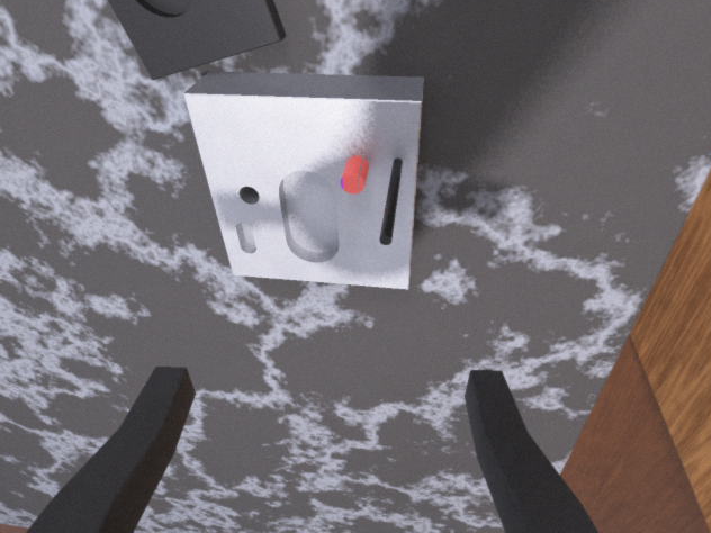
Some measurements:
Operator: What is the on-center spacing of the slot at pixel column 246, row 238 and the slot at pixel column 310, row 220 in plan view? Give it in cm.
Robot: 4
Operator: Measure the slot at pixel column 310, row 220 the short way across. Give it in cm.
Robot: 3
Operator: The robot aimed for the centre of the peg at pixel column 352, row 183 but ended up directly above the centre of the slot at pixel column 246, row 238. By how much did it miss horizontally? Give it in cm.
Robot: 7
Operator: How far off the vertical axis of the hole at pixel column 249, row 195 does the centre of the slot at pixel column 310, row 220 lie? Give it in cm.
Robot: 3
